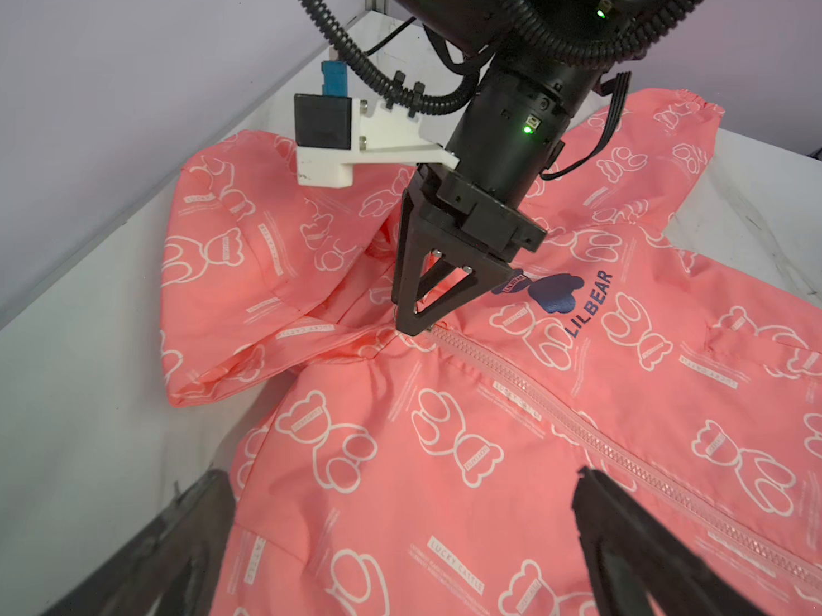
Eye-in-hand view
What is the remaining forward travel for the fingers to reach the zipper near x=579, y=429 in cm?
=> 13.8 centimetres
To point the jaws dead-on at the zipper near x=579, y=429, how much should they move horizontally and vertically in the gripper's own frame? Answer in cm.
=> right: 12.3 centimetres, then down: 13.1 centimetres
